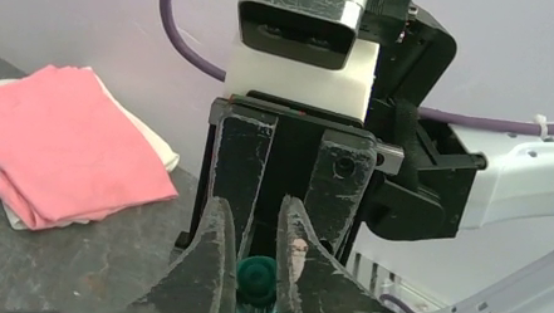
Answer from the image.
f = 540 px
I want to know how far the spot at x=495, y=152 is from the camera. In cm, please. Round it. Say it as you would aloud.

thirty-three centimetres

I want to know how far the spot at x=418, y=24 is from the camera. In cm, please. Round it. Say it as you would aloud.

twenty-six centimetres

I want to know how far the spot at x=501, y=167 is from the camera. In cm, please. Round it. Say it as you would aloud.

thirty-two centimetres

I want to know how far the spot at x=491, y=216 is from the camera. In cm, please. Round it. Say it as you would aloud.

thirty-four centimetres

I want to know how far the spot at x=435, y=45 is from the camera. In cm, please. Round it. Say it as you would aloud.

twenty-eight centimetres

I want to know how far the spot at x=524, y=113 is from the camera. In cm, please. Round it. Say it as you would aloud.

sixty-eight centimetres

Checking: how far is the spot at x=526, y=71 from my camera right now in cm? Round it. Say it as you would aloud.

sixty-six centimetres

